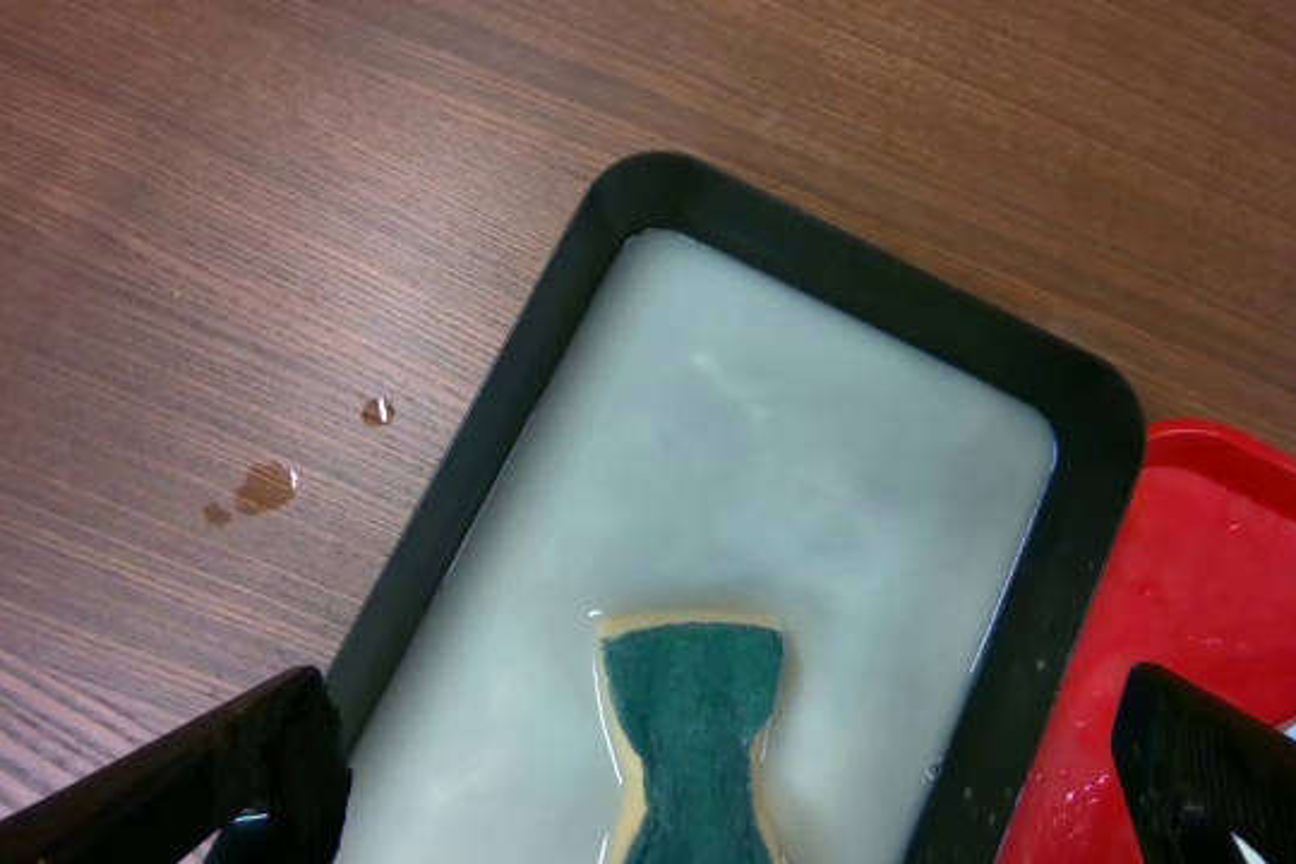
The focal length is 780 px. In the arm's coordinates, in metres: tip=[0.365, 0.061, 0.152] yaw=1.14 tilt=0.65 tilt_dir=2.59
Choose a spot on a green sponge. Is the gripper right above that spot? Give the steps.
Green sponge: pixel (687, 661)
Where the gripper would land: (685, 635)
Error right in the image ≈ 0.001 m
Error up in the image ≈ -0.007 m
Image right, in the arm's axes = (cos(yaw), sin(yaw)) = (cos(1.14), sin(1.14)) = (0.418, 0.909)
Image up, in the arm's axes = (-sin(yaw), cos(yaw)) = (-0.909, 0.418)
Move = error right * image right + error up * image up = 0.001 * (0.418, 0.909) + (-0.007) * (-0.909, 0.418) = (0.007, -0.002) m
Goal = tip + move = (0.365, 0.061) + (0.007, -0.002) = (0.372, 0.059) m
Length of the move = sqrt(0.007^2 + (-0.002)^2) = 0.007 m
Lined up (within 0.02 m)? 0.007 < 0.02, so yes
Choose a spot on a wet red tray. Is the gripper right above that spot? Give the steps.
Wet red tray: pixel (1285, 589)
Where the gripper would land: (685, 635)
Error right in the image ≈ 0.213 m
Error up in the image ≈ 0.013 m
Image right, in the arm's axes = (cos(yaw), sin(yaw)) = (cos(1.14), sin(1.14)) = (0.418, 0.909)
Image up, in the arm's axes = (-sin(yaw), cos(yaw)) = (-0.909, 0.418)
Move = error right * image right + error up * image up = 0.213 * (0.418, 0.909) + 0.013 * (-0.909, 0.418) = (0.077, 0.199) m
Goal = tip + move = (0.365, 0.061) + (0.077, 0.199) = (0.442, 0.260) m
Length of the move = sqrt(0.077^2 + 0.199^2) = 0.213 m
Lined up (within 0.02 m)? 0.213 >= 0.02, so no
